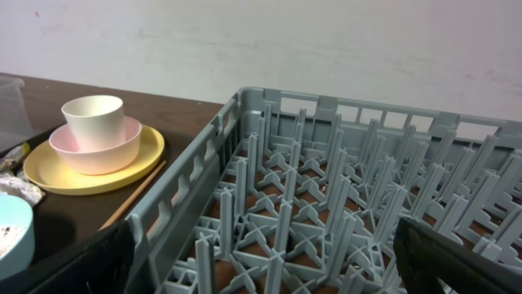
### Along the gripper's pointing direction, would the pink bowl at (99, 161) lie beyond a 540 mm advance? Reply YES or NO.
NO

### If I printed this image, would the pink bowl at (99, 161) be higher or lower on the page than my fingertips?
Higher

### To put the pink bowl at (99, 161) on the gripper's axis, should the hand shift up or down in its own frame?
Down

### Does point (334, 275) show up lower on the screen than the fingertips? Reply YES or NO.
YES

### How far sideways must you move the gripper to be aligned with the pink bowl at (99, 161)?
Left 21.6 cm

